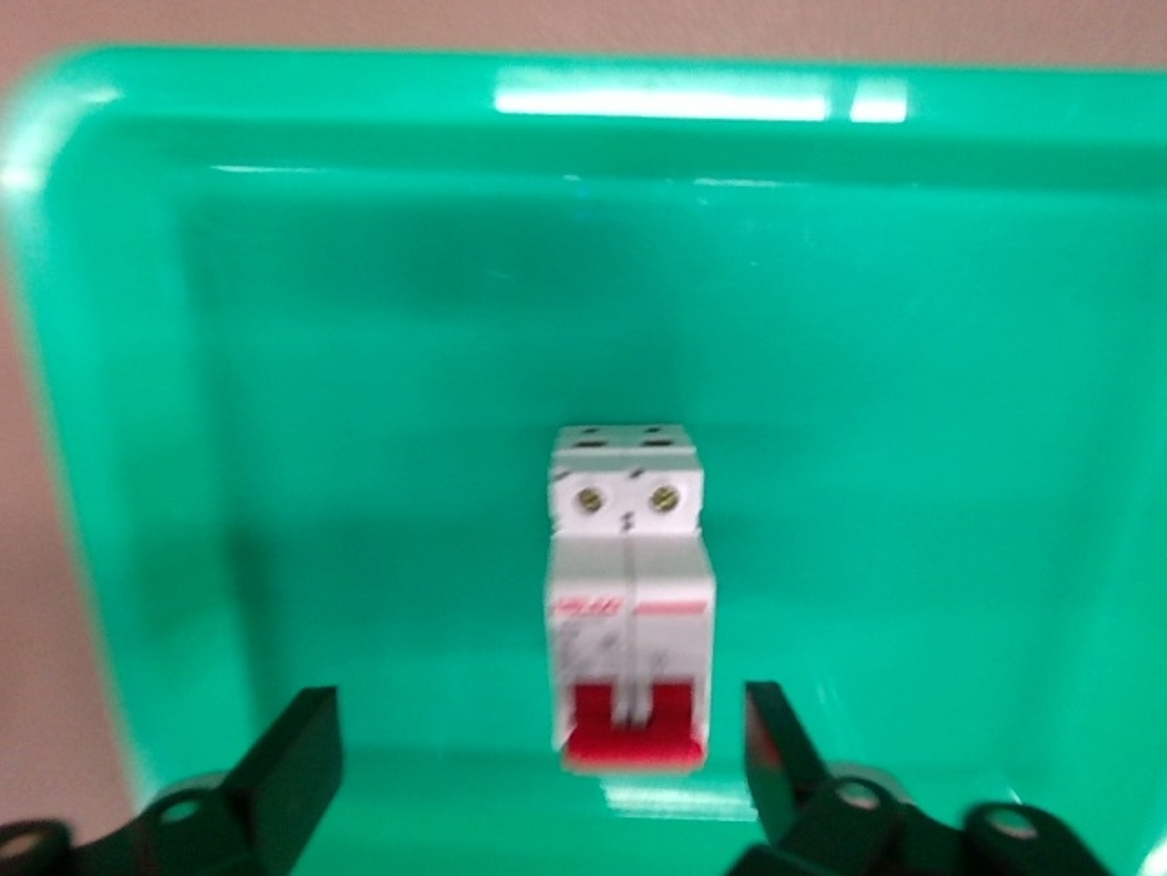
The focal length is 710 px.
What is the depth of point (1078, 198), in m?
0.186
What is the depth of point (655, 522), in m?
0.170
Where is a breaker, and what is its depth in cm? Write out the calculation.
Pixel: (629, 575)
Edge pixels: (546, 598), (713, 598)
Span in pixels = 713 - 546 = 167 px
Physical span ≈ 3.6 cm
Distance from the camera = focal length * physical span / span in pixels = 710 * 3.6 / 167 = 15.3 cm
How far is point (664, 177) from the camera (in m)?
0.185
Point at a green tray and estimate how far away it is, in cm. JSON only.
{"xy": [330, 287], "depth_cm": 19.6}
